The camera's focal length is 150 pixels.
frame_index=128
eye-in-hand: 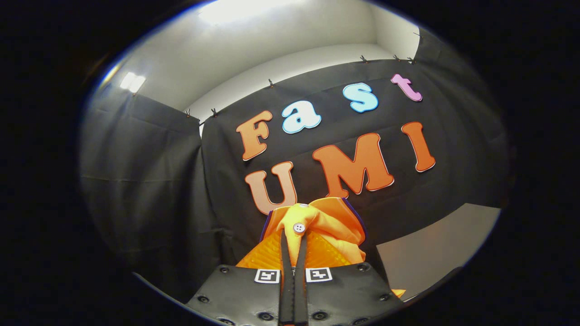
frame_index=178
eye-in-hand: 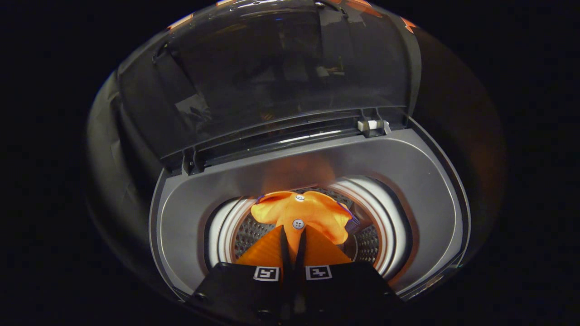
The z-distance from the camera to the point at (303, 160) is 0.143 m.
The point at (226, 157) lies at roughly 0.161 m from the camera.
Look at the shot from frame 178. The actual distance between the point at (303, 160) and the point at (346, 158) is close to 0.045 m.
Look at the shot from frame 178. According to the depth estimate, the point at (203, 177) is 0.147 m from the camera.
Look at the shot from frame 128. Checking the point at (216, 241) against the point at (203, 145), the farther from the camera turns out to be the point at (203, 145).
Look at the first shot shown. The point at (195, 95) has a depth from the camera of 1.857 m.
